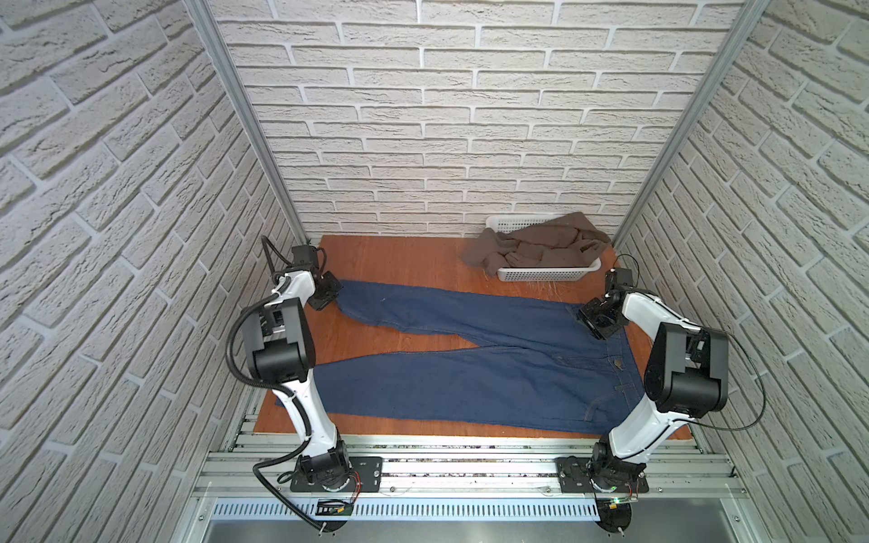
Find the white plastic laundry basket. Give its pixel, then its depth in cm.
(502, 225), 120.9 cm
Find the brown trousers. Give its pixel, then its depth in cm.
(523, 246), 117.8 cm
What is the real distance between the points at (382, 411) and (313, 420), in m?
0.268
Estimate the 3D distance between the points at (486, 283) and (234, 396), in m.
0.802
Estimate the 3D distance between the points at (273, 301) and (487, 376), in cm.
58.2
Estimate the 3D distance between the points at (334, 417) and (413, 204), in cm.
71.4
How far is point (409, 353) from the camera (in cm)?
95.1
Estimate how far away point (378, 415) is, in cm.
84.0
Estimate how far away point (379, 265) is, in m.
1.166
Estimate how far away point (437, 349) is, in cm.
96.1
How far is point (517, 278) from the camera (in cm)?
109.8
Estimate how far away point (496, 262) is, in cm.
104.9
